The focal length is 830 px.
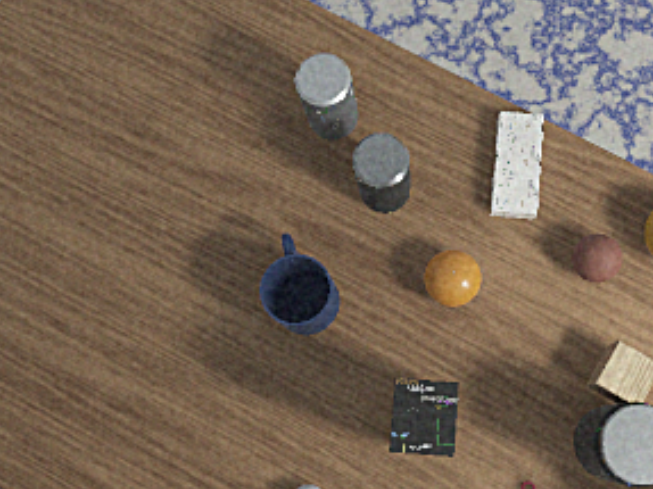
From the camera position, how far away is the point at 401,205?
3.440ft

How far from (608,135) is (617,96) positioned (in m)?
0.10

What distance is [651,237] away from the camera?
37.90 inches

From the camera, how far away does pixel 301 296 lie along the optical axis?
1.04m

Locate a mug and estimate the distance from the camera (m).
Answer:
(299,292), 1.047 m

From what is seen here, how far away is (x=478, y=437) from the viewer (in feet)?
3.23

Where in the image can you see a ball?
(597, 258)

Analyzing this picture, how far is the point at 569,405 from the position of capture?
98.0cm

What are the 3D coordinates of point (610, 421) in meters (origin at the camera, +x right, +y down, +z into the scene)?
(0.297, 0.185, 0.830)

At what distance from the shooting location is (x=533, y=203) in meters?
1.01

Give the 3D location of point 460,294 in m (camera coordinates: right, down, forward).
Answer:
(0.162, 0.060, 0.972)

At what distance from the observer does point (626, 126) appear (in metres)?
1.89

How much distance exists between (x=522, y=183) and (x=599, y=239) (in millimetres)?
122

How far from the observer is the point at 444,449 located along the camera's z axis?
2.592 ft

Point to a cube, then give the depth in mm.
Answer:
(624,374), 926 mm

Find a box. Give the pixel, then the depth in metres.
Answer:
(424,417), 0.799 metres
